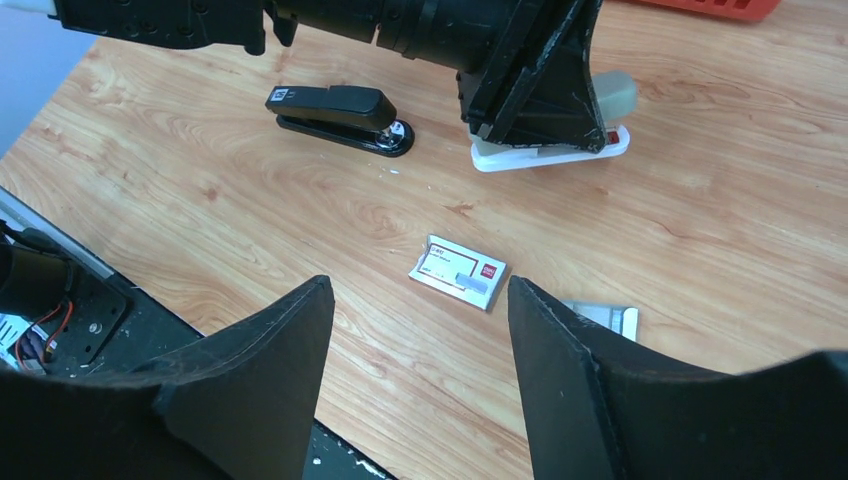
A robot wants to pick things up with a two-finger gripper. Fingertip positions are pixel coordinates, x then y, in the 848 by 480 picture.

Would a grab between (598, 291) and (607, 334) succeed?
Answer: No

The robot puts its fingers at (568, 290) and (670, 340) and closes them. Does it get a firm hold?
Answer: Yes

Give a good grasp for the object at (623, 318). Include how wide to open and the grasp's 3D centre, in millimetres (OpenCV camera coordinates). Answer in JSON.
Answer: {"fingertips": [[605, 343], [642, 293]], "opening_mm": 44, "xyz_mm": [143, 56, 298]}

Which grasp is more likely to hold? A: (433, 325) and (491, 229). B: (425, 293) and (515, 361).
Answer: A

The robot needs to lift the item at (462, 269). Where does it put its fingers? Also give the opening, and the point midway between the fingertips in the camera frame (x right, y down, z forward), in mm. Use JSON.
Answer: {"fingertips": [[441, 309], [474, 239]], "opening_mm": 61, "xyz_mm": [31, 29, 340]}

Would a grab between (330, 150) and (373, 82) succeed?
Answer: Yes

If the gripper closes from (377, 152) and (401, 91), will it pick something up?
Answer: No

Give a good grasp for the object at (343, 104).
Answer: [[320, 146], [357, 83]]

